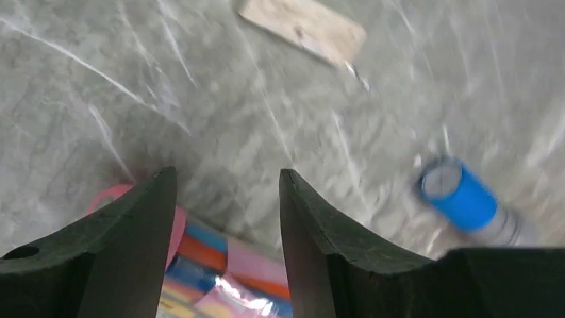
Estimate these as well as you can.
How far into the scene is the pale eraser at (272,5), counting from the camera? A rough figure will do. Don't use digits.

nineteen centimetres

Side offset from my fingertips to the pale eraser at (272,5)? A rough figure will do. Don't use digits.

right: two centimetres

